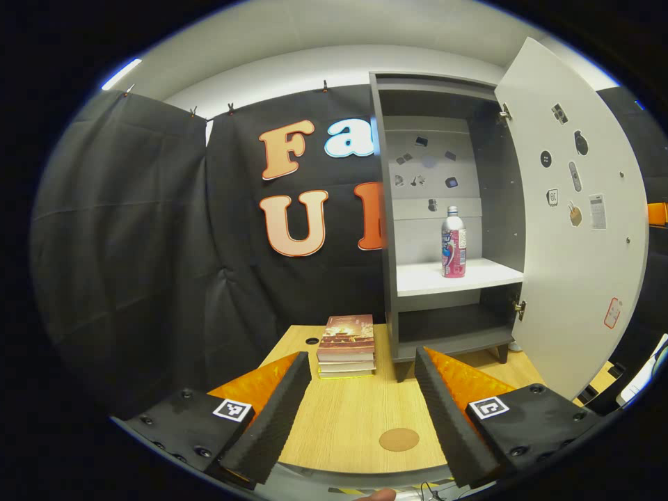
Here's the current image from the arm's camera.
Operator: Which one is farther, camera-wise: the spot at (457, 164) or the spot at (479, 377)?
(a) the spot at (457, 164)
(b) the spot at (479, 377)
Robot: (a) the spot at (457, 164)
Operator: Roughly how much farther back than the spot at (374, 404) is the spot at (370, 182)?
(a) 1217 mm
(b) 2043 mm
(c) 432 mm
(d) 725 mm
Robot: (c) 432 mm
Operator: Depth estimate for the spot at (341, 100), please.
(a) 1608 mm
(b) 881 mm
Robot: (b) 881 mm
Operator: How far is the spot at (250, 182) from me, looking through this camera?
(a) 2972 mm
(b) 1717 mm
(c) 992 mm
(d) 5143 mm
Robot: (c) 992 mm
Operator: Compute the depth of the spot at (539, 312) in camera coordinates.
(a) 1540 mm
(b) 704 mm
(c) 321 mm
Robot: (c) 321 mm
